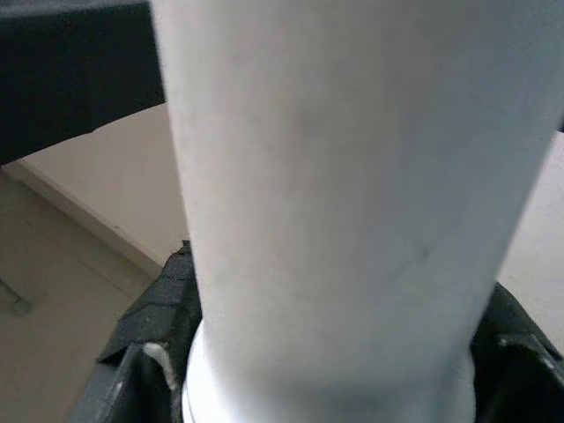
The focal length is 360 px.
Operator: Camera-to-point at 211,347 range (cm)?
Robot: 5.8
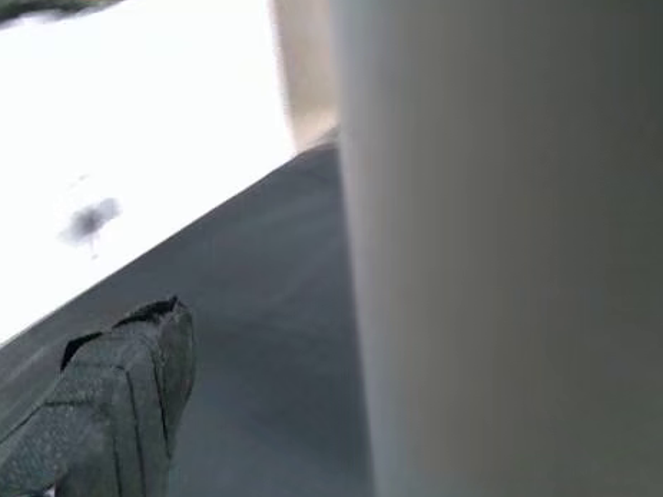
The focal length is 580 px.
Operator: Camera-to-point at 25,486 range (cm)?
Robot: 6.0
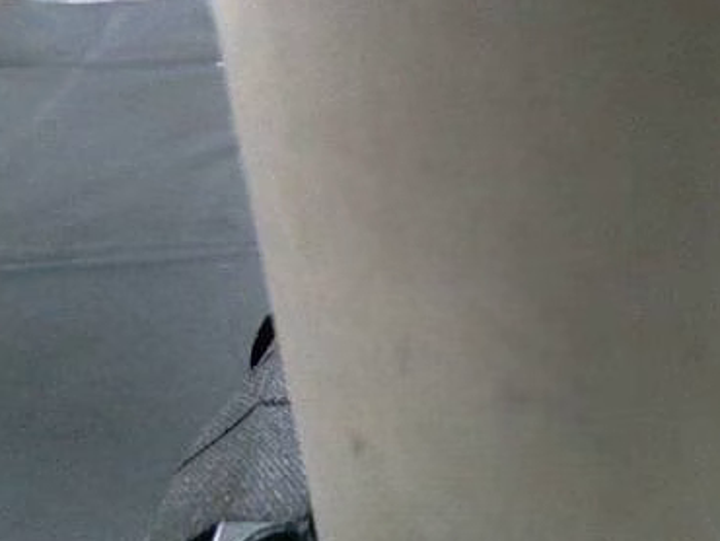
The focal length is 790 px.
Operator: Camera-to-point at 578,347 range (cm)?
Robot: 4.5
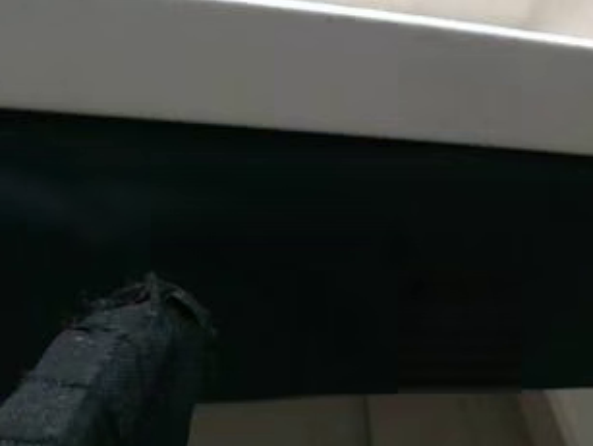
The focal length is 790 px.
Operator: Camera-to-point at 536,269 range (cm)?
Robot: 20.6
